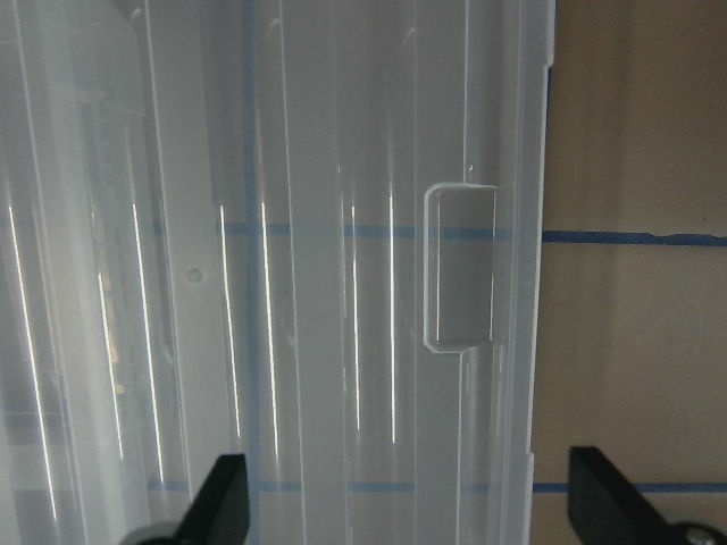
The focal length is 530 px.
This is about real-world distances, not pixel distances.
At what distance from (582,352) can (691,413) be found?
12.4 centimetres

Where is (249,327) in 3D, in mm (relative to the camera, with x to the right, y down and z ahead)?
(-101, 48, 459)

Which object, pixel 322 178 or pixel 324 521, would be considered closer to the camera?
pixel 322 178

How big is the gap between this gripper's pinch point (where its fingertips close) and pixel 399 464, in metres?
0.351

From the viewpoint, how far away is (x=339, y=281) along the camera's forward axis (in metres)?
0.453

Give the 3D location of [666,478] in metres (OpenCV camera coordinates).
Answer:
(0.285, 0.196, 0.499)

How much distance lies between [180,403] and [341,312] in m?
0.166

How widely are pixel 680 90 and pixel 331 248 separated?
31.5cm

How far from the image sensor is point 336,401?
475 mm

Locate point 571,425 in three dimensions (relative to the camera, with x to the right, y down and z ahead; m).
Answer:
(0.189, 0.141, 0.486)

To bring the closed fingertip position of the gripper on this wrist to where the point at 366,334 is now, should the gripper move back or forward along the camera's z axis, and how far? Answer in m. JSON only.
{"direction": "forward", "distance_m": 0.303}

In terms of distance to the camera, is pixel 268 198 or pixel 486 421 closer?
pixel 268 198

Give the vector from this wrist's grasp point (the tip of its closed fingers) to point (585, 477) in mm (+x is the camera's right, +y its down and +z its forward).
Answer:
(44, -5, -26)

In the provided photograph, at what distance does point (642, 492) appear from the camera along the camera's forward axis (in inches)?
19.78

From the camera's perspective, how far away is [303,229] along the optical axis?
444 millimetres

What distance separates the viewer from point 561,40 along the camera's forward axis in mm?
421

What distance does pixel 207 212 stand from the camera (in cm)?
43.8

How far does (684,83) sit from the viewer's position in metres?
0.428

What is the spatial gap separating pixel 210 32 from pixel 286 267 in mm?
194

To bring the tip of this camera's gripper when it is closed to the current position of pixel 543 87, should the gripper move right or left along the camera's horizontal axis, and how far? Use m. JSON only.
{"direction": "right", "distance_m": 0.067}

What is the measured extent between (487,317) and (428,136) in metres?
0.163

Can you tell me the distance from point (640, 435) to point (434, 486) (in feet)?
0.645

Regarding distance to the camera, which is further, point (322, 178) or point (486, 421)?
point (486, 421)

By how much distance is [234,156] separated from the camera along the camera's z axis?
0.430 meters

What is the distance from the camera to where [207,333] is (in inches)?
18.06
